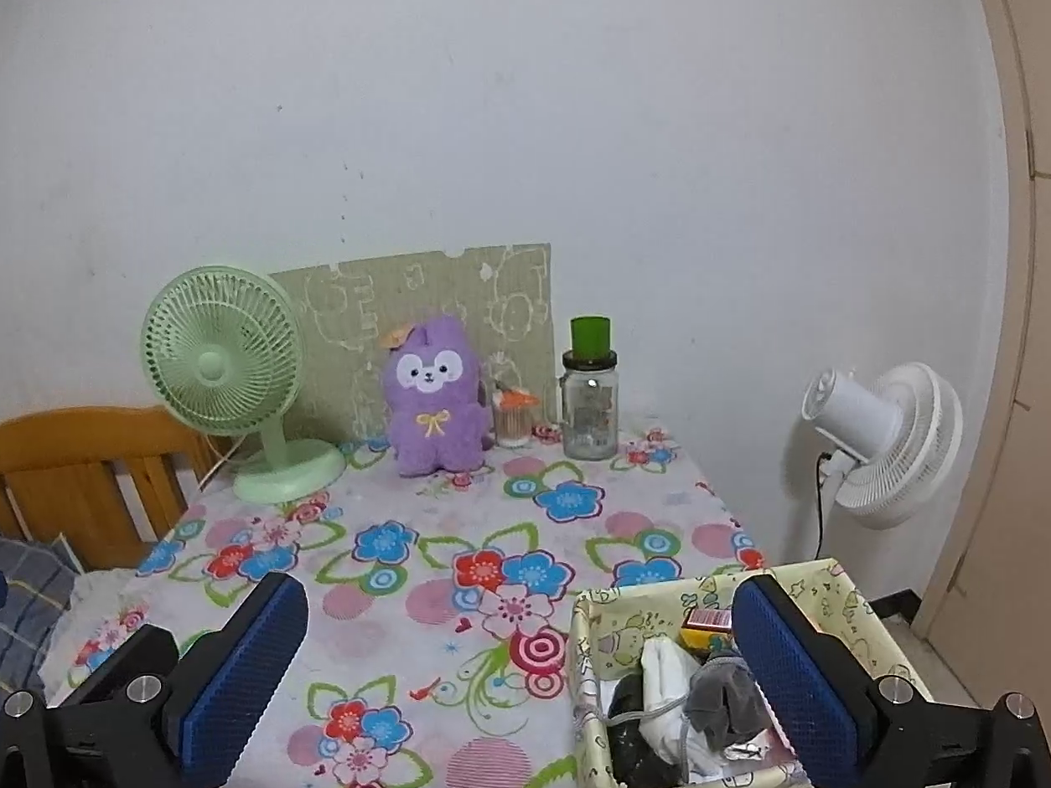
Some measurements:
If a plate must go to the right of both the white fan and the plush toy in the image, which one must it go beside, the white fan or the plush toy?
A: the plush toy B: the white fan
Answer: B
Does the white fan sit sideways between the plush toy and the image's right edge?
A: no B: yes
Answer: B
